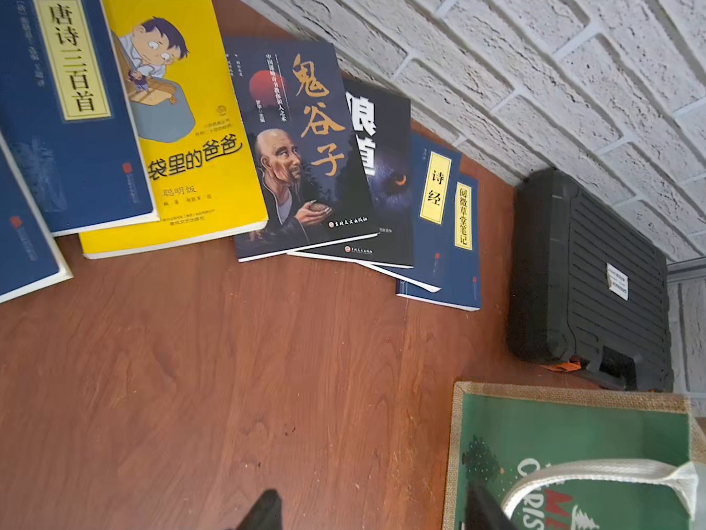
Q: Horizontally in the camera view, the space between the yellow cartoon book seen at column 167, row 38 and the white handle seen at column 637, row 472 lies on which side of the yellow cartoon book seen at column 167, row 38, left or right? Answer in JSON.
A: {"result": "right"}
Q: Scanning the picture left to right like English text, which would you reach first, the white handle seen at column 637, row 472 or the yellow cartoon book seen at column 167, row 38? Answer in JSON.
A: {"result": "the yellow cartoon book"}
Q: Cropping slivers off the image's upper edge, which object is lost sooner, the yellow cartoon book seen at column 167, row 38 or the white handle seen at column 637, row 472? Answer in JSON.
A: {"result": "the yellow cartoon book"}
